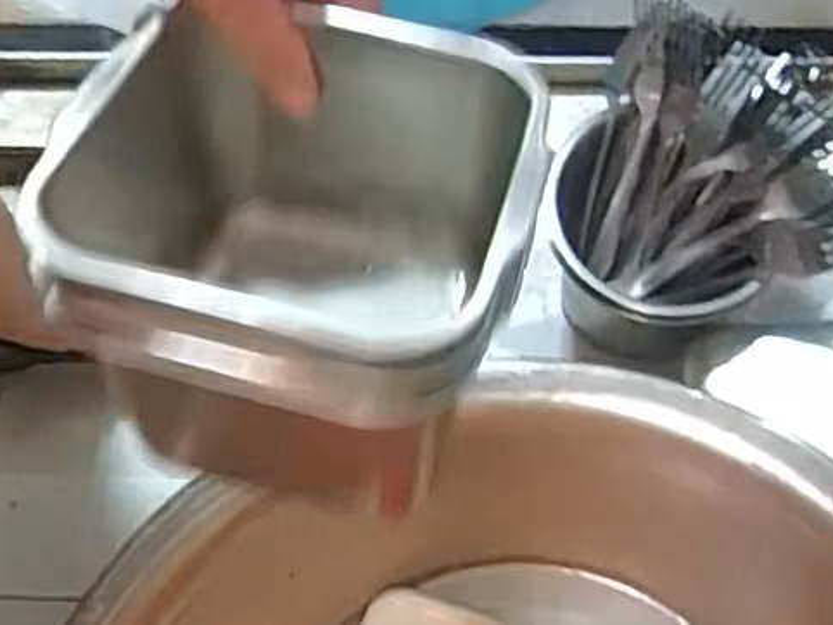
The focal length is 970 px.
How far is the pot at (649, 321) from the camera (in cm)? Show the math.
Opposite edges: (561, 147), (718, 323)
True size ≈ 14.5 cm
Apparent size = √((718 - 561)² + (323 - 147)²) = 236 px
Depth = focal length · true size / apparent size = 970 · 14.5 / 236 = 59.6 cm
